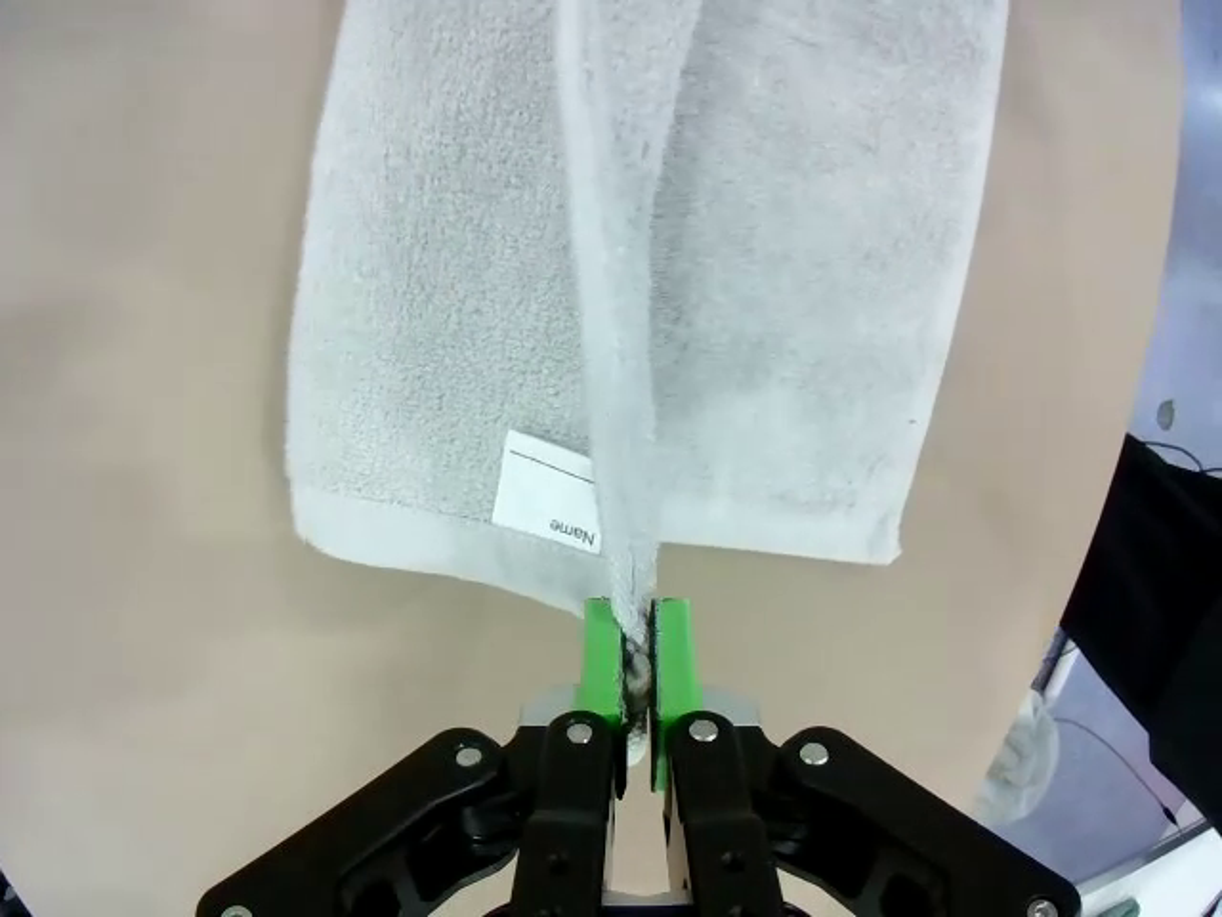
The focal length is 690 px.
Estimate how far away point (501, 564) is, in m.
0.221
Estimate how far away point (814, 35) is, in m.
0.178
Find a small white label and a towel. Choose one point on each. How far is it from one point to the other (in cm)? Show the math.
Small white label: at (545, 495), depth: about 21.4 cm
Towel: at (655, 239), depth: about 19.5 cm
Difference across the image: about 8.3 cm
Depth difference = 21.4 - 19.5 = 1.9 cm
Distance = sqrt(difference across the image^2 + depth difference^2) = sqrt(8.3^2 + 1.9^2) = 8.5 cm
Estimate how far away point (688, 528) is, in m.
0.231
